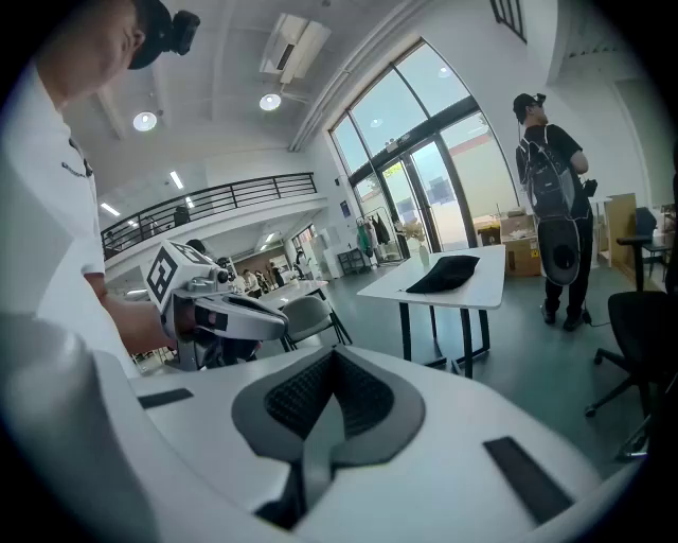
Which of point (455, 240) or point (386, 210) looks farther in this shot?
point (386, 210)

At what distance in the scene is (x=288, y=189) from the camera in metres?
4.383

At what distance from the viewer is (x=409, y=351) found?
98.1 centimetres

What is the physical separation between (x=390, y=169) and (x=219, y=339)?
4216 millimetres

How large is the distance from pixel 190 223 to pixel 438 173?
17.808 ft

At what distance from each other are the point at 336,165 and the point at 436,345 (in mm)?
4601

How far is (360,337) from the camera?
71.34 inches

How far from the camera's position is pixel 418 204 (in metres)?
3.103

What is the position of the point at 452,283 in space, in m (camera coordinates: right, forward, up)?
(0.464, 0.555, -0.067)

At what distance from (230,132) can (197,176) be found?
154.3 cm

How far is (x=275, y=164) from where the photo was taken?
4.113 metres

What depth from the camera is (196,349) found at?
147 millimetres

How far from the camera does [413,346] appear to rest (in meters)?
1.301

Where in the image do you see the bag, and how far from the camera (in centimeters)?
[445,273], 61.4 centimeters

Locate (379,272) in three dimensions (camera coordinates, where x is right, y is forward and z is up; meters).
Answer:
(1.123, 4.067, -0.133)

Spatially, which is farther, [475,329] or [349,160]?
[349,160]

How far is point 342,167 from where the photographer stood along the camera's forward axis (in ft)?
13.575

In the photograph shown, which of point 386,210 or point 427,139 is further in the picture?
point 386,210
